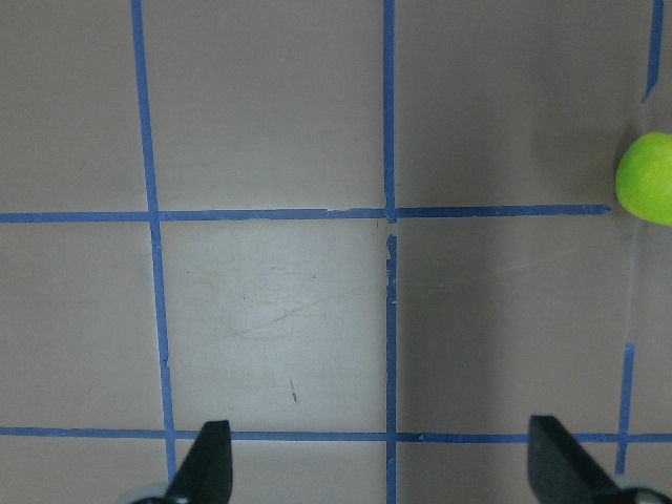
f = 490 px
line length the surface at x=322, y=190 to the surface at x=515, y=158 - 19 cm
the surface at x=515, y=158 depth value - 46 cm
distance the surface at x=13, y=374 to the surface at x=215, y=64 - 40 cm
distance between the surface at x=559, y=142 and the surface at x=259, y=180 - 29 cm
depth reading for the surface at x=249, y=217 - 49 cm
